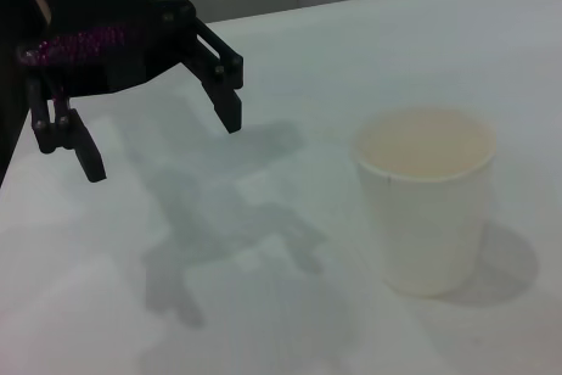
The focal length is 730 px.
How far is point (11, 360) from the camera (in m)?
0.388
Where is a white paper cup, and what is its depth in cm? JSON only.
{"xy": [425, 158], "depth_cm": 38.6}
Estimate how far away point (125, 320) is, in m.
0.405
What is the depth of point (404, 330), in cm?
38.0
